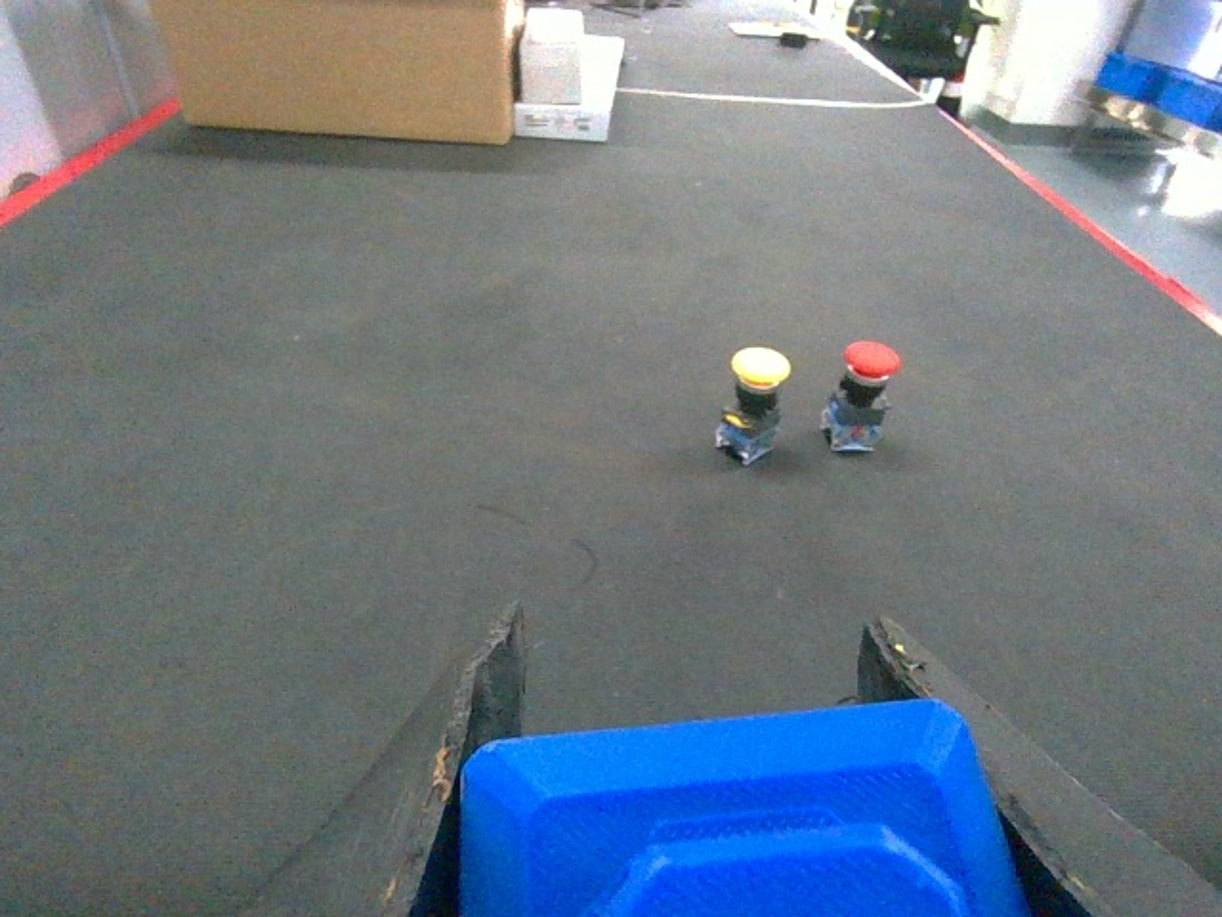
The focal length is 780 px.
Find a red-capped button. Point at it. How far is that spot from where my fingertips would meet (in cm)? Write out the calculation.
Where the fingertips would meet: at (697, 652), depth ≈ 10.0 cm
Red-capped button: at (867, 358), depth ≈ 54.0 cm
Forward = object depth - fingertip depth = 54.0 - 10.0 = 44.0 cm
Right of the fingertips ≈ 15.7 cm
Down from the fingertips ≈ -10.6 cm
Total distance = sqrt(forward^2 + right^2 + down^2) = sqrt(44.0^2 + 15.7^2 + (-10.6)^2) = 47.9 cm
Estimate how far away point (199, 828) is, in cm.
34.7
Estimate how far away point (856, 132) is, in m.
1.26
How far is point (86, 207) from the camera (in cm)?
85.6
